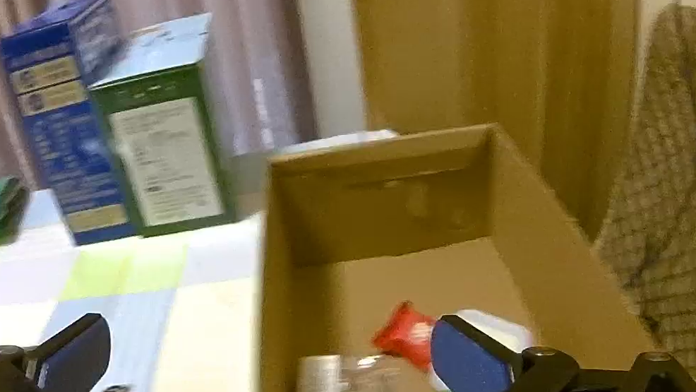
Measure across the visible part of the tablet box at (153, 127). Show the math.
Actual span ≈ 12.3 cm
Edges: (105, 133), (213, 120)
Apparent span = sqrt((213 - 105)^2 + (133 - 120)^2) = 109 px
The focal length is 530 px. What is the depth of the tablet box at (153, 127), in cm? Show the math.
Depth = focal length * actual span / apparent span = 530 * 12.3 / 109 = 59.8 cm
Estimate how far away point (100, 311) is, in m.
0.538
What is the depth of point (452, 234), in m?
0.512
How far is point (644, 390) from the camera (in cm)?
6.5
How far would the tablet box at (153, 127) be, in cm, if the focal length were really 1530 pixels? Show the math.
Depth = focal length * actual span / apparent span = 1530 * 12.3 / 109 = 172.7 cm
